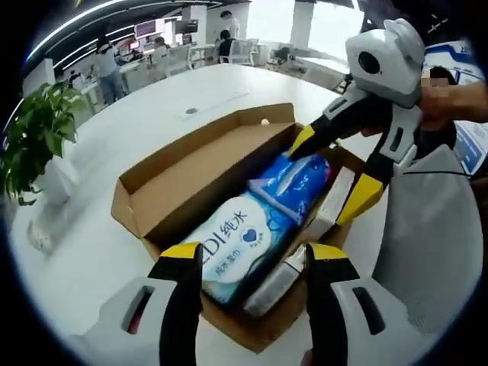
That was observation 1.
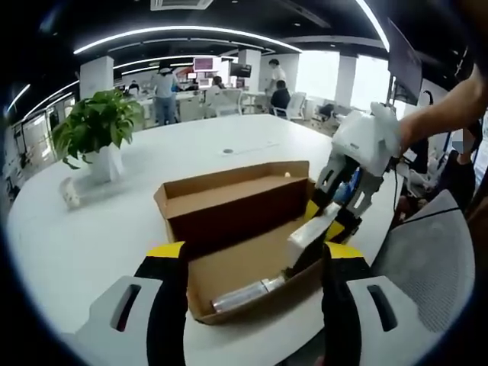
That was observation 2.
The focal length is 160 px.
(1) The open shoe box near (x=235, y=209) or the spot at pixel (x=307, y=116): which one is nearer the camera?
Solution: The open shoe box near (x=235, y=209).
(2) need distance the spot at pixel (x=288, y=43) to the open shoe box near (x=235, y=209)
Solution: 627.0 cm.
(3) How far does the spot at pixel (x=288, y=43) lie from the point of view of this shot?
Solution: 411.8 cm.
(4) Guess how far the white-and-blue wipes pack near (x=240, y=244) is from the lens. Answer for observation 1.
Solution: 15.8 cm.
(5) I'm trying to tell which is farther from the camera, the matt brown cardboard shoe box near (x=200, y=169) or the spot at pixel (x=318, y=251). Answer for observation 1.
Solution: The matt brown cardboard shoe box near (x=200, y=169).
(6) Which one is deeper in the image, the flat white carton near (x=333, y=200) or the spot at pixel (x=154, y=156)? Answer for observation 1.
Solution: The spot at pixel (x=154, y=156).
